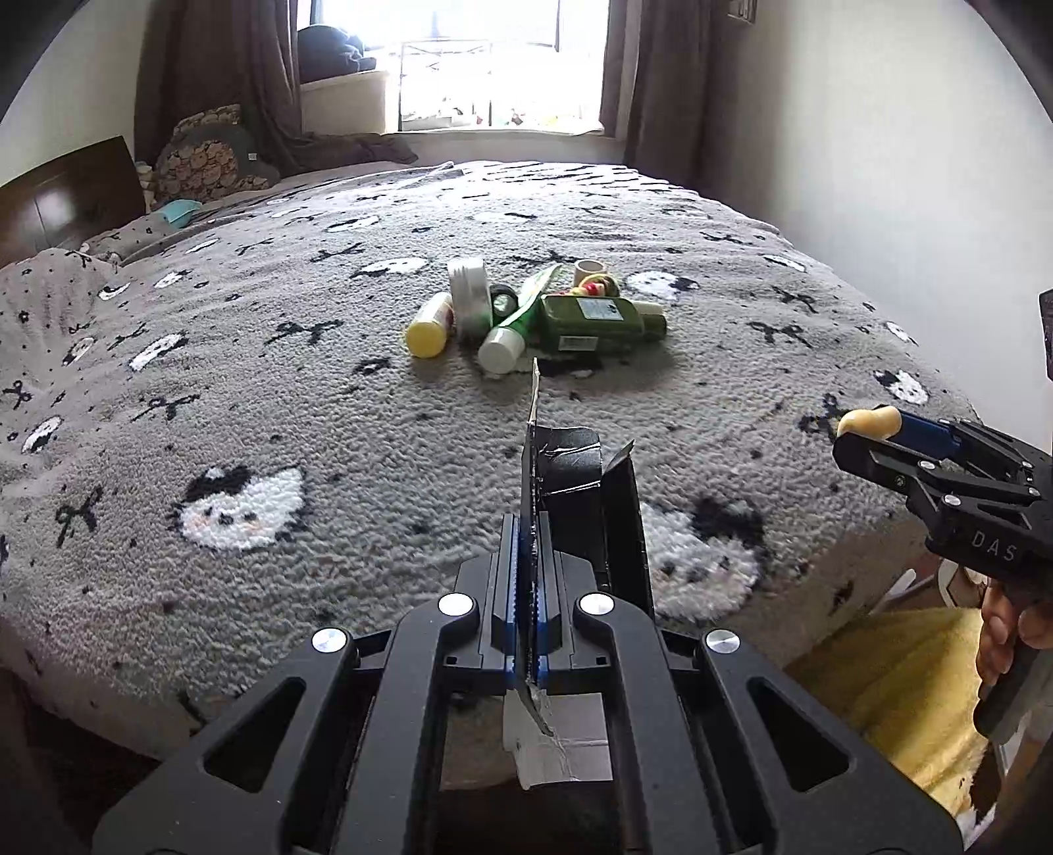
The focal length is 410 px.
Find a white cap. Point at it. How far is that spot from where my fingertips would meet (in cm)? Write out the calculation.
Where the fingertips would meet: pixel (527, 529), depth ~ 13.1 cm
White cap: pixel (502, 348), depth ~ 27.3 cm
Forward = object depth - fingertip depth = 27.3 - 13.1 = 14.2 cm
Right of the fingertips ~ -1.7 cm
Down from the fingertips ~ -8.5 cm
Distance = sqrt(forward**2 + right**2 + down**2) = sqrt(14.2**2 + (-1.7)**2 + (-8.5)**2) = 16.6 cm
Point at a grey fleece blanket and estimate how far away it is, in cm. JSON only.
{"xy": [231, 464], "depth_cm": 21.1}
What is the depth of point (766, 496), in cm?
21.0
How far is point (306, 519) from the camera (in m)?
0.190
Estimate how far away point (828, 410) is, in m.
0.270
